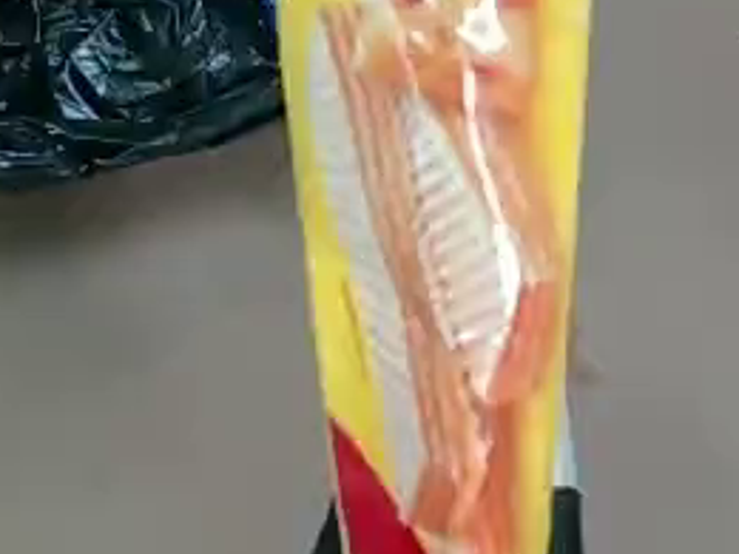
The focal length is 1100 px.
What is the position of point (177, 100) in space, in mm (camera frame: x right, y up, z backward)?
(-96, 91, -572)

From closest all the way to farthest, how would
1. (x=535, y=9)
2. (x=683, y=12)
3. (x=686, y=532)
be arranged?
(x=535, y=9) → (x=686, y=532) → (x=683, y=12)

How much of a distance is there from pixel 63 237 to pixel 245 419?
0.130 metres

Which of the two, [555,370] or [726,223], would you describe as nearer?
[555,370]

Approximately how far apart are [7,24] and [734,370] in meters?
0.421

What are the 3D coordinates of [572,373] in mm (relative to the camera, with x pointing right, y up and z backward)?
(104, -49, -563)

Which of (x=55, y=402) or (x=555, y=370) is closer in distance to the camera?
(x=555, y=370)

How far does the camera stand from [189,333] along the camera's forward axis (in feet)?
1.872

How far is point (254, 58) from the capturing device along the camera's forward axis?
57.3 centimetres

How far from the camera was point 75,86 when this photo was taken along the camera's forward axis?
0.583 meters

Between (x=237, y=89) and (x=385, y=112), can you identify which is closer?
(x=385, y=112)

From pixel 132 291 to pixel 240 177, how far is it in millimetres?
77

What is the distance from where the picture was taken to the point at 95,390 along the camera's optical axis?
56.8 centimetres

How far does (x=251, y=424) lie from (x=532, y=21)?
0.488 metres

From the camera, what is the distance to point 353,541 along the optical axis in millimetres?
116

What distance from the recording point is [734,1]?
59.1 cm

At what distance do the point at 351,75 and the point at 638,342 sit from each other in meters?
0.492

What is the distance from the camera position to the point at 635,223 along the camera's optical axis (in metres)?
0.573

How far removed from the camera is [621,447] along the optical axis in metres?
0.557

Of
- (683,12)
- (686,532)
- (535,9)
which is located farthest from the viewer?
(683,12)

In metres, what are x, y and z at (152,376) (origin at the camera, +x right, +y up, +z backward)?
(-0.104, -0.047, -0.568)

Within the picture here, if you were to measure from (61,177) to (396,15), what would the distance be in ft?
1.544

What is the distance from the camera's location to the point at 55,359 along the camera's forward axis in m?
0.571
